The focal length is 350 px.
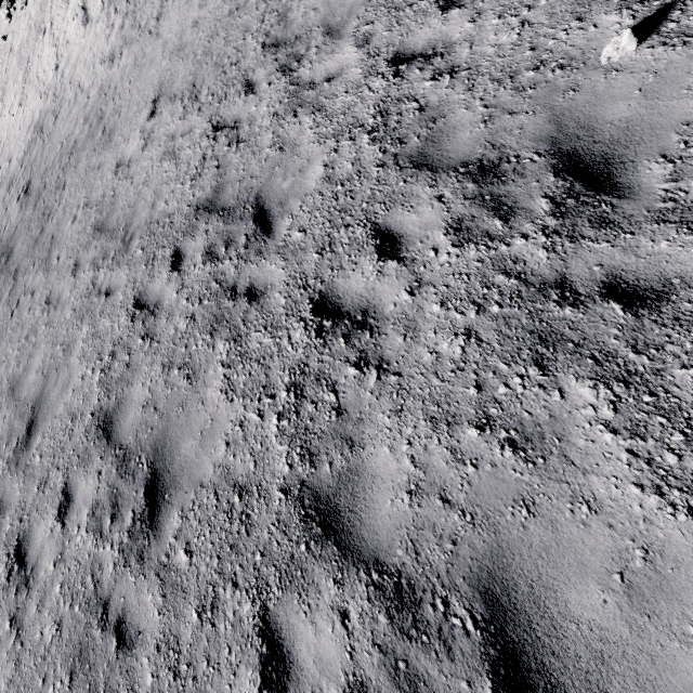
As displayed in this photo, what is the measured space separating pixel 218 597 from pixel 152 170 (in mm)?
8902

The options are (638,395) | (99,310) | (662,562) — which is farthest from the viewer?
(99,310)

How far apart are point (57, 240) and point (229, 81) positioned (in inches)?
256

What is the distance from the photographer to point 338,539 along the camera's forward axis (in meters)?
3.01

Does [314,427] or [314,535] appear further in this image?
[314,427]

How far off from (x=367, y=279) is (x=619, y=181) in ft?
7.99

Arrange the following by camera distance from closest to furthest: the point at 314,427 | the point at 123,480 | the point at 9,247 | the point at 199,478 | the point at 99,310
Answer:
the point at 314,427, the point at 199,478, the point at 123,480, the point at 99,310, the point at 9,247

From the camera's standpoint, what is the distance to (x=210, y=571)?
3.49 metres

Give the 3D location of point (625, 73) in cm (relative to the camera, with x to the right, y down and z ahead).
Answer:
(273, -268, 340)

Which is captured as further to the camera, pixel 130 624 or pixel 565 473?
pixel 130 624

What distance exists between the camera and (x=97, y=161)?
1045 centimetres

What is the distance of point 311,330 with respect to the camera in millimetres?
4070

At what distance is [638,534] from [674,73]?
3979 millimetres

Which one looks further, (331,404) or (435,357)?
(331,404)

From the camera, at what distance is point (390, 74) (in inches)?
204

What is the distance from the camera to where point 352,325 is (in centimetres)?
382

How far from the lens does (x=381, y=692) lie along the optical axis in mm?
2461

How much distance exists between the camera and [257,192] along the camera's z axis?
227 inches

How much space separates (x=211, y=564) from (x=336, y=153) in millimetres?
5470

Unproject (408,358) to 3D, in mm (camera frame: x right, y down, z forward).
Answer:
(601, 120, 3344)

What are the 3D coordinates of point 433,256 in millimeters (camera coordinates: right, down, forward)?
(917, -952, 3646)

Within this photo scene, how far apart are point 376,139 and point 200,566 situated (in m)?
5.64

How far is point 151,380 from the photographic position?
5.20 m
